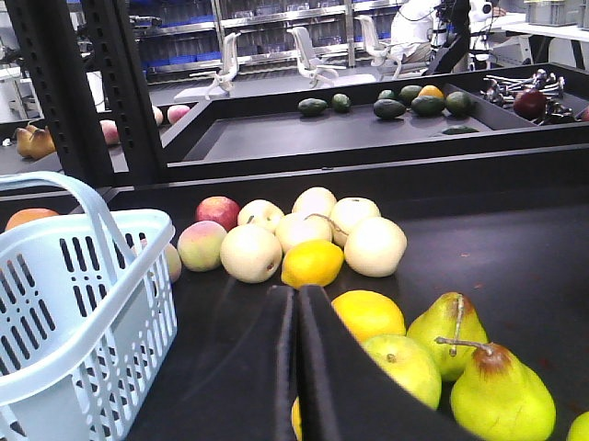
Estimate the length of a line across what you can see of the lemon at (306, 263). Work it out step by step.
Physical size ≈ 8.3 cm
Endpoints: (282, 266), (344, 260)
Size in the image = √((344 - 282)² + (266 - 260)²) = 62 px
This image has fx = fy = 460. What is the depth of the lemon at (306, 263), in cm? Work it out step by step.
Depth = focal length × physical size / size in the image = 460 × 8.3 / 62 = 61.6 cm
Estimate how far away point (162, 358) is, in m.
0.497
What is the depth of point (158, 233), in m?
0.464
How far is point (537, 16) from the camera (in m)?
2.592
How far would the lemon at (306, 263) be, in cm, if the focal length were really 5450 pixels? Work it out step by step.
Depth = focal length × physical size / size in the image = 5450 × 8.3 / 62 = 729.6 cm
